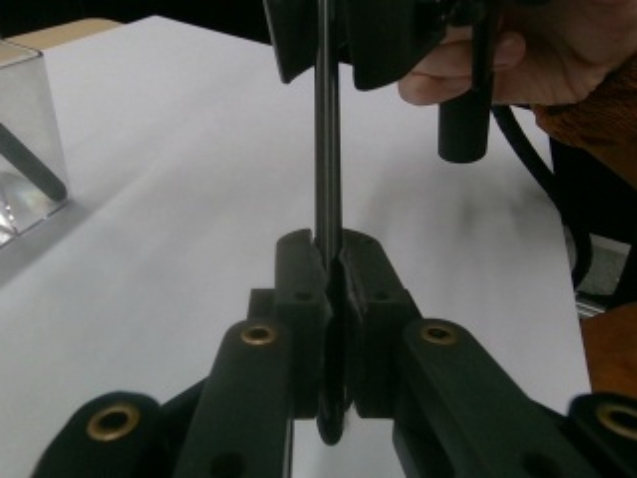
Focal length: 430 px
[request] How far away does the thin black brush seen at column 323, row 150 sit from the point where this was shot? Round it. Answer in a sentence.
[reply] Relative to the camera, the thin black brush seen at column 323, row 150 sits at a depth of 10cm.
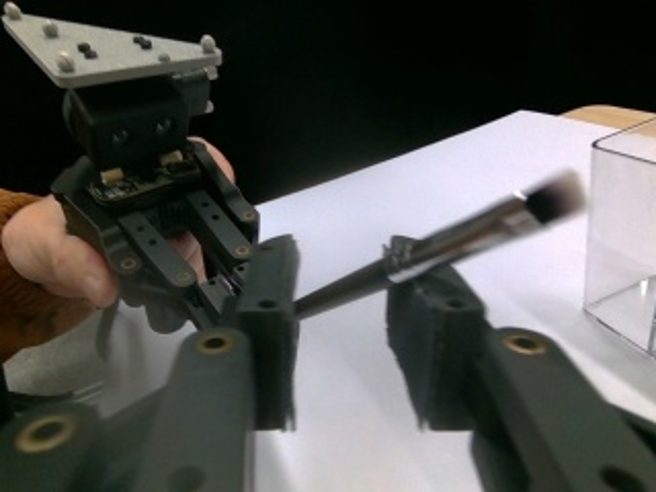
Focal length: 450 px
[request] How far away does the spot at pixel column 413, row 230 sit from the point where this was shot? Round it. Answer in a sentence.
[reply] Relative to the camera, the spot at pixel column 413, row 230 sits at a depth of 37cm.
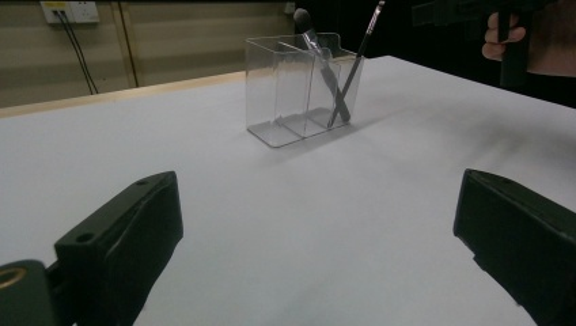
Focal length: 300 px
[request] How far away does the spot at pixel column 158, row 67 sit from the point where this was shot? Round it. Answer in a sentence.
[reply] Relative to the camera, the spot at pixel column 158, row 67 sits at a depth of 144cm.
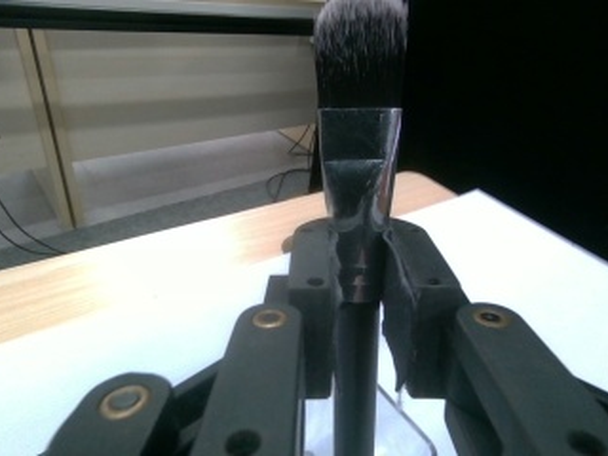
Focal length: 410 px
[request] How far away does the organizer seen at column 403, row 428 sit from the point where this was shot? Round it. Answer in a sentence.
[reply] Relative to the camera, the organizer seen at column 403, row 428 sits at a depth of 15cm.
